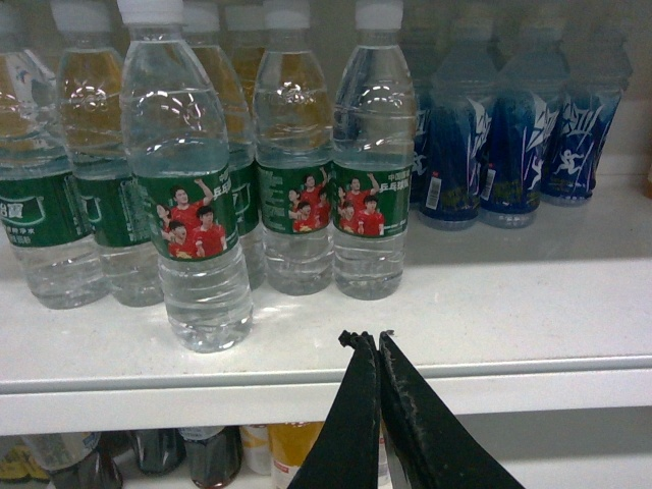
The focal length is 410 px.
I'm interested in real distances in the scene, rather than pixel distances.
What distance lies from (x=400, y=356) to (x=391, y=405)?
0.045 ft

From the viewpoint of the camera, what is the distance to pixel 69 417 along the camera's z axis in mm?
280

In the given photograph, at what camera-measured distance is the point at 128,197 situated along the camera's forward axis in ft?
0.98

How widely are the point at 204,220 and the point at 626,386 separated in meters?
0.32

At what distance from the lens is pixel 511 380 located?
29.1cm

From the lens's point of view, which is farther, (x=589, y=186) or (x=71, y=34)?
(x=589, y=186)

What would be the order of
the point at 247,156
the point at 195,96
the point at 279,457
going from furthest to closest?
the point at 279,457 > the point at 247,156 > the point at 195,96

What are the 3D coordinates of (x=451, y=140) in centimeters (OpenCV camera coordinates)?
(12.4, -12.0, 43.3)

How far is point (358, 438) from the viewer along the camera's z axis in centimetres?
6.4

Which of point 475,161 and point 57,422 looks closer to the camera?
point 57,422

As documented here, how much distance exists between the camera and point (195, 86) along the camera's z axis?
22.8cm

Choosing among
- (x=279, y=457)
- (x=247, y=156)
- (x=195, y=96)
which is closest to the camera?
(x=195, y=96)

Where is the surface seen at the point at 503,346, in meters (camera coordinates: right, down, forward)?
(0.127, 0.071, 0.307)

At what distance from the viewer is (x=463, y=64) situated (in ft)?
1.33

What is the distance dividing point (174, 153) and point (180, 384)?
15.9 centimetres

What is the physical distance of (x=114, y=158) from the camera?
11.25 inches

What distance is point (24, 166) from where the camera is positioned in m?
0.29

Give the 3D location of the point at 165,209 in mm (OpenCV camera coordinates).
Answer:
(-99, -26, 239)

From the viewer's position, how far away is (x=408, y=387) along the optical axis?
7.8cm

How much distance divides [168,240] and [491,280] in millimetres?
286

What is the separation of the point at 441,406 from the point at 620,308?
35.6cm

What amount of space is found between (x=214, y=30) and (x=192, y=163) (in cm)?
11.1
